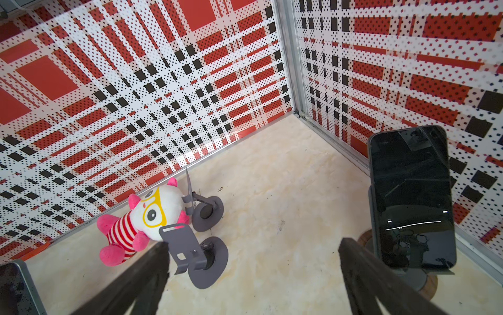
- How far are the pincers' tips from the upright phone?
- about 19.6 centimetres
